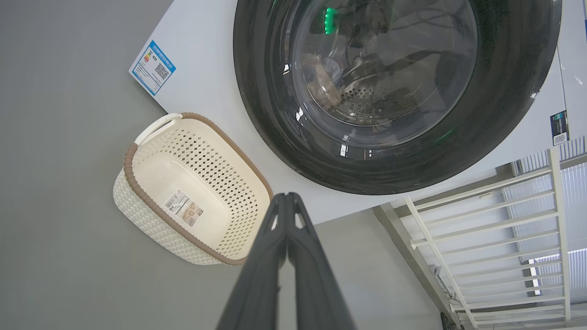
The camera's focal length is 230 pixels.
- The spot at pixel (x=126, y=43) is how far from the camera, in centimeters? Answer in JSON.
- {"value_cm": 52.6}
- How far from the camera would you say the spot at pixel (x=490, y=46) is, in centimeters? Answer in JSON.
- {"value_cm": 28.7}
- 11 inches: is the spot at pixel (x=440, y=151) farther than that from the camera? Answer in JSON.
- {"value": true}
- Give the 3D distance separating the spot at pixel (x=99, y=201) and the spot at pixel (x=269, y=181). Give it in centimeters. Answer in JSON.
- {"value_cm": 33.3}
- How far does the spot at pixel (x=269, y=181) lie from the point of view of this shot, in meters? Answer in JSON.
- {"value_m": 0.563}
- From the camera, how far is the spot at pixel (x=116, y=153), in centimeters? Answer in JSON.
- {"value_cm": 41.9}
